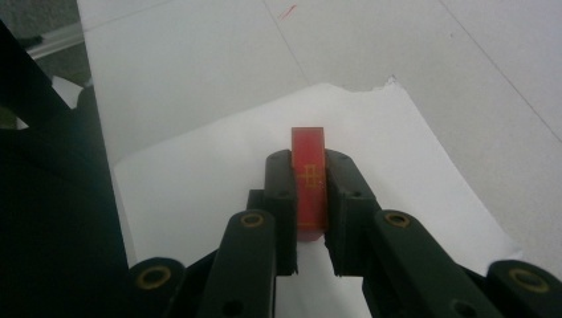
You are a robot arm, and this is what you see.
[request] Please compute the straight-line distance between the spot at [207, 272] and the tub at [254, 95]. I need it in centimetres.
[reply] No tub in view, so I can't say.
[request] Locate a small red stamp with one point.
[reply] [308, 176]
